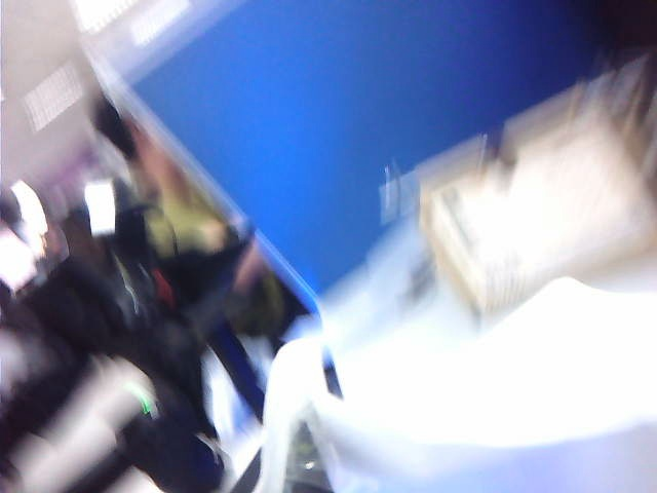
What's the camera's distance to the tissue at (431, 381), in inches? About 17.5in.
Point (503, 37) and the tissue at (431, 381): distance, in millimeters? Around 435mm, point to point.
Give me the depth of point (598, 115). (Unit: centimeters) 38.1cm.
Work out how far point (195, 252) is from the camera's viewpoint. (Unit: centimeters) It's 39.6cm away.
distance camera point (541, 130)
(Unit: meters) 0.401m from the camera.
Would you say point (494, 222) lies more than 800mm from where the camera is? Nope
